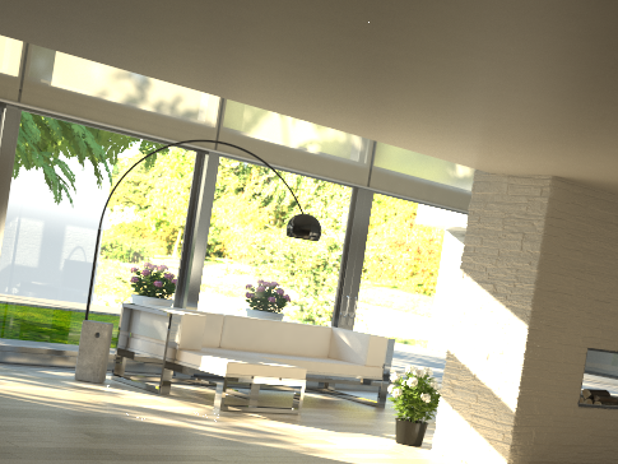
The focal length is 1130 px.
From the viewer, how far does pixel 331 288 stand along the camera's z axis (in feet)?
37.6

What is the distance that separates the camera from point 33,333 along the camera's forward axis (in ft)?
31.5

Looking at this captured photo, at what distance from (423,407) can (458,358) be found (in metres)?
0.47

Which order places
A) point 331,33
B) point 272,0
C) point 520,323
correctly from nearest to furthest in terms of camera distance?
point 272,0 < point 331,33 < point 520,323

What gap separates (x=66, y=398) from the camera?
7848mm

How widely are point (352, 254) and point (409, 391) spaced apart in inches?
151

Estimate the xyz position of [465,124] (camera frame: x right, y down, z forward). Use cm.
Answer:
(80, -55, 579)

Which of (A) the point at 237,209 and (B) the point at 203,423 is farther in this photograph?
(A) the point at 237,209

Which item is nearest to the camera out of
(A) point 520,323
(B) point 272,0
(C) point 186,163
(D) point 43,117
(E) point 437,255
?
(B) point 272,0

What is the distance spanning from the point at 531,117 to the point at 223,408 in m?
3.96

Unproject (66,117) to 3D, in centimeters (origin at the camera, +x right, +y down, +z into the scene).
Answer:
(-200, -93, 968)

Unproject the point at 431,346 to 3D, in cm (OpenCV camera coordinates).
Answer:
(135, 126, 1241)

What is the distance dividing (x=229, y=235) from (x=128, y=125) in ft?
4.79

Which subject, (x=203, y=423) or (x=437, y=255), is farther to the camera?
(x=437, y=255)

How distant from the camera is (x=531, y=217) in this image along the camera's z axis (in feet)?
23.9

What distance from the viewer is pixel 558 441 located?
744cm

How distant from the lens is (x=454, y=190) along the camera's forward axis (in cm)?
1238

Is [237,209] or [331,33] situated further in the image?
[237,209]

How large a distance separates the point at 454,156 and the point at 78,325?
165 inches

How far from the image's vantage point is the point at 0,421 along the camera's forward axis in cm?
646

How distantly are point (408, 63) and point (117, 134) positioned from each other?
5.82 metres

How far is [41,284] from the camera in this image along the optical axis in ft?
31.6

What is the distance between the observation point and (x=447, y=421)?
24.9 feet
